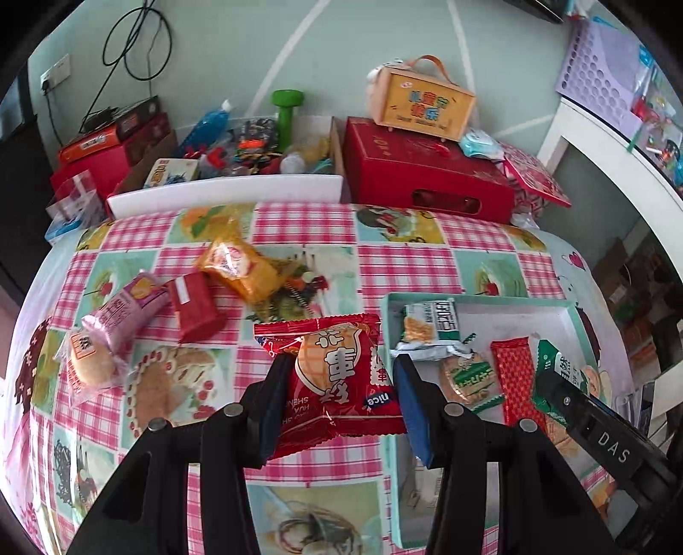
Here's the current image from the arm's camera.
### What's the additional depth of the pink checked tablecloth located at (x=298, y=226) compared with the red snack packet located at (x=337, y=379)?
21.2 cm

### What's the additional depth of the teal-rimmed tray located at (x=477, y=299) compared with the round biscuit pack located at (x=467, y=377)?
4.9 cm

### Estimate how far from the lens the pink packet located at (x=121, y=314) is.
18.5 cm

### How far away from the viewer does the orange packet located at (x=239, y=266) sit?
22.3 cm

### At what distance from the camera does the green-and-white packet located at (x=431, y=324) appear?
22.2 cm

### What is the depth value of the red wafer bar located at (x=515, y=379)?
21.7 cm

### What is the depth value of the red block located at (x=194, y=305)?
22.0 cm

